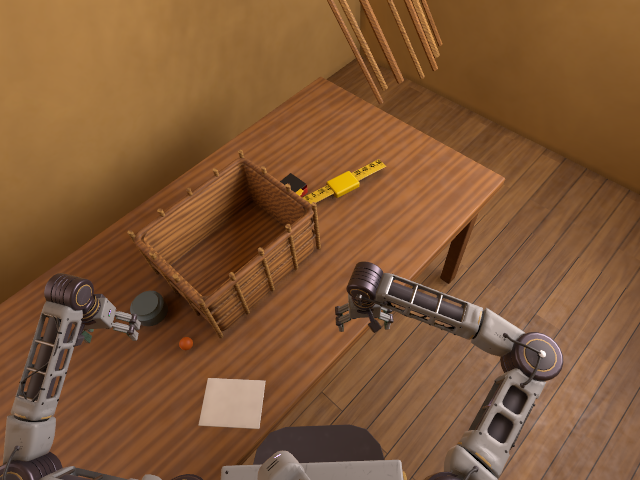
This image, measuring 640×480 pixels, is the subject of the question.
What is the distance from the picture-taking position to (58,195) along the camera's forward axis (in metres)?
2.357

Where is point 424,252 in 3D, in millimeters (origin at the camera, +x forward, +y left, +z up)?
(1643, -368, -44)

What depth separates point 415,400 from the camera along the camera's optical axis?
211.8 centimetres

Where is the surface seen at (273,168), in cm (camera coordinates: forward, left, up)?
(191.2, 19.1, 29.3)

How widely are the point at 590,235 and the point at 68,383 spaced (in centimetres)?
256.4

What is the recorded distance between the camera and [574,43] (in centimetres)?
241.1

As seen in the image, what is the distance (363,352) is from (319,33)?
211.9 cm

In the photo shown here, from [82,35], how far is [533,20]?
87.85 inches

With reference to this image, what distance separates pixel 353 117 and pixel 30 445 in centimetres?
163.9

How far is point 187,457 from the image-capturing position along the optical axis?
4.298ft

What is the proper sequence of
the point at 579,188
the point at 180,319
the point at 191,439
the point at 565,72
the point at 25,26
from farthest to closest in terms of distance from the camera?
the point at 579,188
the point at 565,72
the point at 25,26
the point at 180,319
the point at 191,439

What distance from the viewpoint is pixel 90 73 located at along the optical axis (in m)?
2.131

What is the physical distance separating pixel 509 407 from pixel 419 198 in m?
0.964

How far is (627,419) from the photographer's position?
79.56 inches

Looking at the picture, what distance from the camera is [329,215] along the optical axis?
5.774ft

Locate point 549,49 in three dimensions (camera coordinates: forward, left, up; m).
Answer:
(2.523, -1.241, 1.030)

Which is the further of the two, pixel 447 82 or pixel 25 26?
pixel 447 82

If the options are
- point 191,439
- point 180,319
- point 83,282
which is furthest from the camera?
point 180,319

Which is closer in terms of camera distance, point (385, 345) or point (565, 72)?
point (385, 345)

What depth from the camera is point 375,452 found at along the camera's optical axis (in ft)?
3.652

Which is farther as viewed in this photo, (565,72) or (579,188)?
(579,188)

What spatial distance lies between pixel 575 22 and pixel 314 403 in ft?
7.442

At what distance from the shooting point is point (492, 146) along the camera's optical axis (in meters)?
2.972
